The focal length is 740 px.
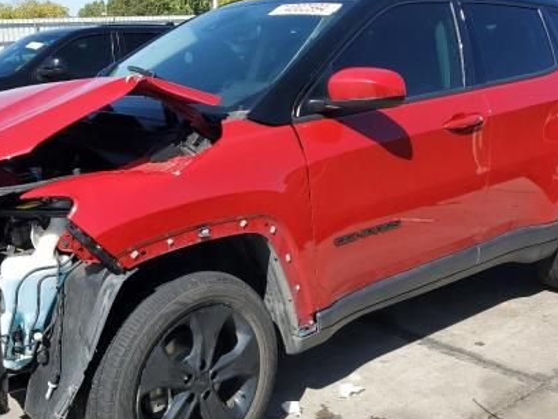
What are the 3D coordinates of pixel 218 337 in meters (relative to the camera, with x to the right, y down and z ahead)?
(-0.24, 0.49, 2.84)

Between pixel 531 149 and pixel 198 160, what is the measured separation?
2.09 m

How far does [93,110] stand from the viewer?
2555 millimetres

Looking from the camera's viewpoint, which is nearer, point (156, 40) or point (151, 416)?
point (151, 416)

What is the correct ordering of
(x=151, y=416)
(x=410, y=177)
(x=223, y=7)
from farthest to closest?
(x=223, y=7) > (x=410, y=177) > (x=151, y=416)

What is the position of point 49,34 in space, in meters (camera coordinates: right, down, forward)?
(-2.77, -2.11, 8.81)

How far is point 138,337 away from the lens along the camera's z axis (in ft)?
8.24

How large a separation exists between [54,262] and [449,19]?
92.0 inches

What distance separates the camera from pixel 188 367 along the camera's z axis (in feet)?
8.95

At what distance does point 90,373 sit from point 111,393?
0.12 meters

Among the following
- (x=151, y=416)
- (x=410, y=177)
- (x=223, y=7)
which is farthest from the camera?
(x=223, y=7)

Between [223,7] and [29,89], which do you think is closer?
[29,89]

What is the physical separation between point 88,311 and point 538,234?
2.73 meters

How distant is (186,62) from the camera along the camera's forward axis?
3.64m

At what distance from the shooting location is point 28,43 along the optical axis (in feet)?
29.2

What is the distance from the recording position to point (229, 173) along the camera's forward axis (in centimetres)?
274

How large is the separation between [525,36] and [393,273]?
1696mm

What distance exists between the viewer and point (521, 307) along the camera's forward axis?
15.3 feet

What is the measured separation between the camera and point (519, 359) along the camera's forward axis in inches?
155

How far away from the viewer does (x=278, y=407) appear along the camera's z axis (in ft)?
11.2

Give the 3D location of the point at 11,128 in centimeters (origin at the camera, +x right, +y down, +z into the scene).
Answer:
(-94, -29, 255)

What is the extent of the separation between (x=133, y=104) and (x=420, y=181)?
1.36m
